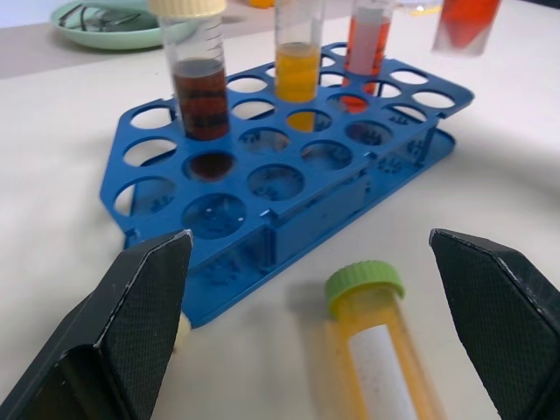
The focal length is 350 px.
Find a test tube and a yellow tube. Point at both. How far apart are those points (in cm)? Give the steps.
Test tube: pixel (465, 19), depth ≈ 18.7 cm
Yellow tube: pixel (383, 376), depth ≈ 12.5 cm
Gap in the image plane ≈ 17.7 cm
Depth gap = 18.7 - 12.5 = 6.2 cm
Straight-line distance = √(gap in the image plane² + depth gap²) = √(17.7² + 6.2²) = 18.8 cm
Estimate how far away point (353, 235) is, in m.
0.202
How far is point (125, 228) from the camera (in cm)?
14.7
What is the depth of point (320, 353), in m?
0.152
